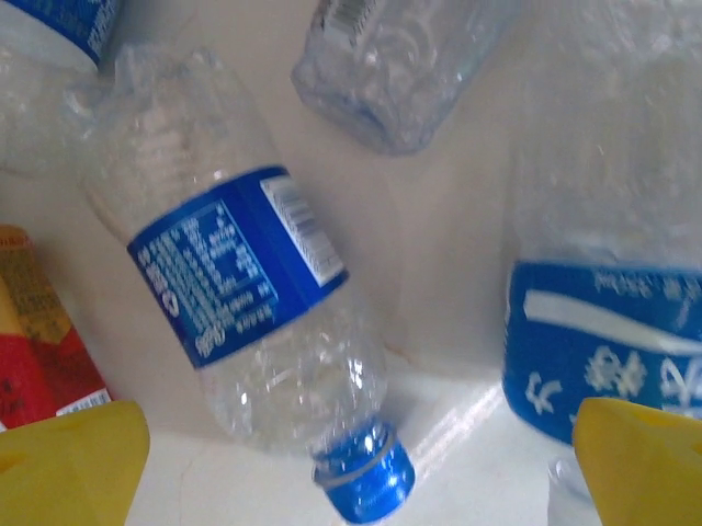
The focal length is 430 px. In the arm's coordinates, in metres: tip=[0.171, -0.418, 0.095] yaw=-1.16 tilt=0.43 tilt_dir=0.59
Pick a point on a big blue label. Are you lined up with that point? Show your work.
Big blue label: at (603, 341)
Where the gripper would land: (368, 377)
Gap right in the image ≈ 0.057 m
Gap up in the image ≈ 0.016 m
Image right, in the arm's axes = (cos(yaw), sin(yaw)) = (cos(-1.16), sin(-1.16)) = (0.399, -0.917)
Image up, in the arm's axes = (-sin(yaw), cos(yaw)) = (0.917, 0.399)
Move = gap right × image right + gap up × image up = 0.057 × (0.399, -0.917) + 0.016 × (0.917, 0.399) = (0.037, -0.046) m
Goal = tip + move = (0.171, -0.418) + (0.037, -0.046) = (0.208, -0.464) m
Distance to move = √(0.037² + (-0.046)²) = 0.059 m
Lined up (within 0.02 m)? 0.059 ≥ 0.02, so no
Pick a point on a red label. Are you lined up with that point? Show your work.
Red label: at (44, 341)
Where the gripper would land: (368, 377)
Gap right in the image ≈ -0.113 m
Gap up in the image ≈ 0.008 m
Image right, in the arm's axes = (cos(yaw), sin(yaw)) = (cos(-1.16), sin(-1.16)) = (0.399, -0.917)
Image up, in the arm's axes = (-sin(yaw), cos(yaw)) = (0.917, 0.399)
Move = gap right × image right + gap up × image up = -0.113 × (0.399, -0.917) + 0.008 × (0.917, 0.399) = (-0.038, 0.107) m
Goal = tip + move = (0.171, -0.418) + (-0.038, 0.107) = (0.133, -0.311) m
Distance to move = √((-0.038)² + 0.107²) = 0.114 m
Lined up (within 0.02 m)? 0.114 ≥ 0.02, so no
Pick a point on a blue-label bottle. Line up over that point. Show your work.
Blue-label bottle: at (242, 285)
Where the gripper would land: (368, 377)
Gap right in the image ≈ -0.031 m
Gap up in the image ≈ 0.029 m
Image right, in the arm's axes = (cos(yaw), sin(yaw)) = (cos(-1.16), sin(-1.16)) = (0.399, -0.917)
Image up, in the arm's axes = (-sin(yaw), cos(yaw)) = (0.917, 0.399)
Move = gap right × image right + gap up × image up = -0.031 × (0.399, -0.917) + 0.029 × (0.917, 0.399) = (0.014, 0.040) m
Goal = tip + move = (0.171, -0.418) + (0.014, 0.040) = (0.185, -0.378) m
Distance to move = √(0.014² + 0.040²) = 0.042 m
Lined up before moving (within 0.02 m)? 0.042 ≥ 0.02, so no
